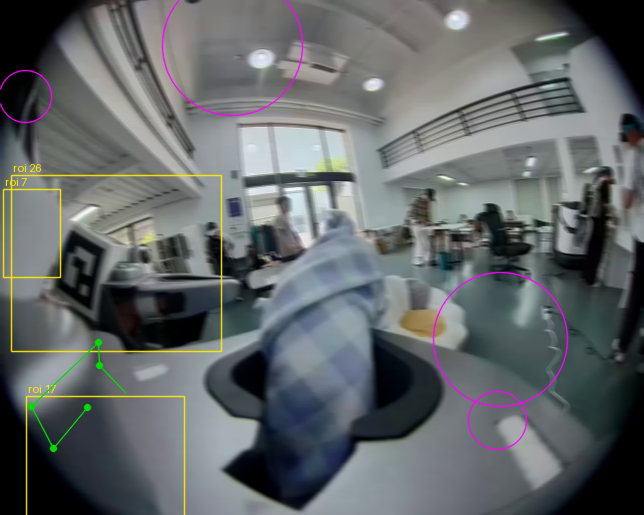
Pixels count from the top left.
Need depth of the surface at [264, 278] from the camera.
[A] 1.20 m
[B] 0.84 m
A
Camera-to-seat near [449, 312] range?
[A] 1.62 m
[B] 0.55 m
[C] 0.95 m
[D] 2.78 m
C
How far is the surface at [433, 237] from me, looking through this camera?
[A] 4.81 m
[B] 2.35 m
B
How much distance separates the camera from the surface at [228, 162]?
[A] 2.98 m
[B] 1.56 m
A
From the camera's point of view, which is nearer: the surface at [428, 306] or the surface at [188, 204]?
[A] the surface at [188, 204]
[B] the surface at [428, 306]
B
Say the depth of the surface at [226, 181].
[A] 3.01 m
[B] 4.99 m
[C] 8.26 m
A
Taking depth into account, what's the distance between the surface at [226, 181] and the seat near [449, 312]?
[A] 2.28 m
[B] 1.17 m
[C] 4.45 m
C
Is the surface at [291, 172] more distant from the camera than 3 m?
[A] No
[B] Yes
B
